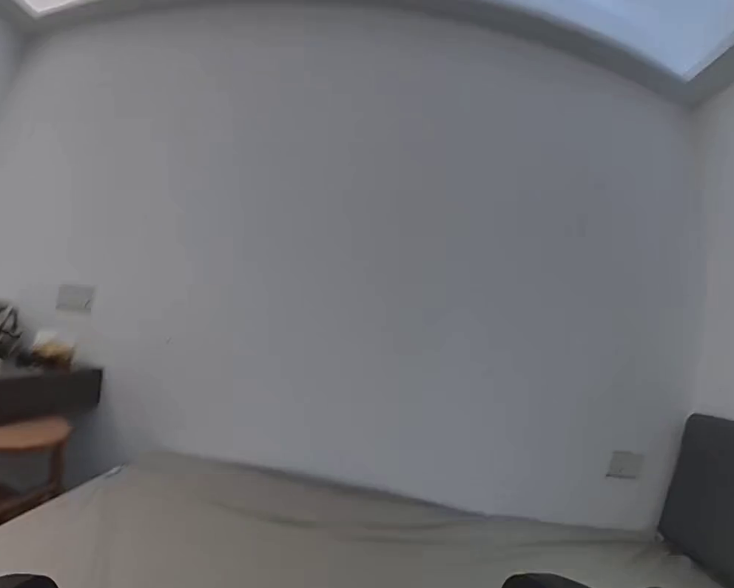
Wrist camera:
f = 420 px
how far away is the spot at pixel (422,556) from the camera in this shot
=> 3.1 ft
Calculate the distance from the spot at pixel (522,132) to the spot at pixel (422,556).
=> 4.8 ft
Estimate the camera's range to the spot at pixel (485,264).
=> 4.7 ft
Estimate the distance from the camera to the spot at pixel (436,279).
=> 4.7 ft
